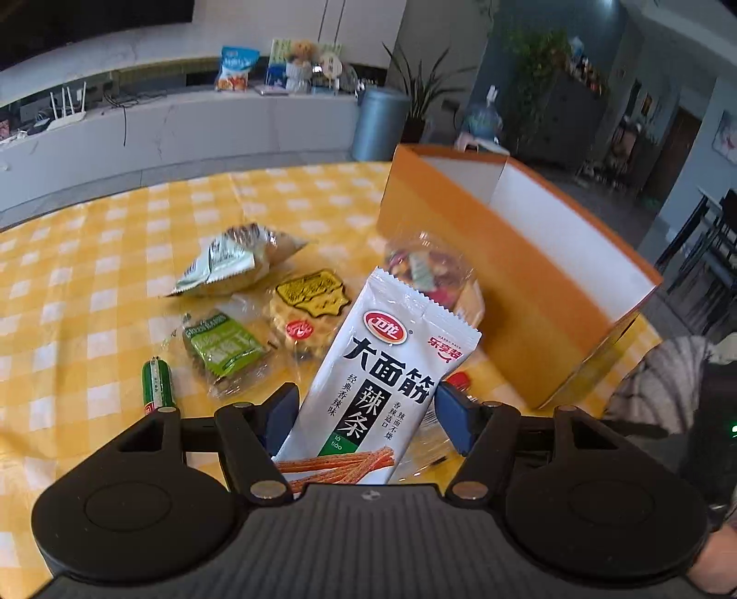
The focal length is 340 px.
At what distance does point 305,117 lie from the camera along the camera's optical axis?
4.723 feet

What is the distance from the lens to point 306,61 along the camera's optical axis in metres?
1.35

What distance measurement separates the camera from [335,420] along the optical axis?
12.9cm

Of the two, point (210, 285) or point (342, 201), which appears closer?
point (210, 285)

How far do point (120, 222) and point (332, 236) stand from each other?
0.864 ft

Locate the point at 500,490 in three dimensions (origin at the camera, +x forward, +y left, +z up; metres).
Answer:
(0.060, -0.027, -0.037)

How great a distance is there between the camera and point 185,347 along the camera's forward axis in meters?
0.22

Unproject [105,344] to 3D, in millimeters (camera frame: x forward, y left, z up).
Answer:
(215, 212, -30)

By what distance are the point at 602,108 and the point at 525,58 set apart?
123.4cm

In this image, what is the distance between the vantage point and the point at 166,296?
263mm

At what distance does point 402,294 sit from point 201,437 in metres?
0.09

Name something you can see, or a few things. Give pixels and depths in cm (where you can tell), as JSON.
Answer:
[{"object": "waffle pack", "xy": [307, 314], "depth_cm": 25.2}, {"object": "clear mixed-snack bag", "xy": [429, 272]}]

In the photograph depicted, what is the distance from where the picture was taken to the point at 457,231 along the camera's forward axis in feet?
0.97

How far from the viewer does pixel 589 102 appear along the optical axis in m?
2.22

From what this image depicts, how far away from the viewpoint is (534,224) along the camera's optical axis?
429mm

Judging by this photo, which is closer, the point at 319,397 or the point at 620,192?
the point at 319,397

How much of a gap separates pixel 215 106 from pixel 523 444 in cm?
158.7

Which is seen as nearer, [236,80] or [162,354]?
[162,354]
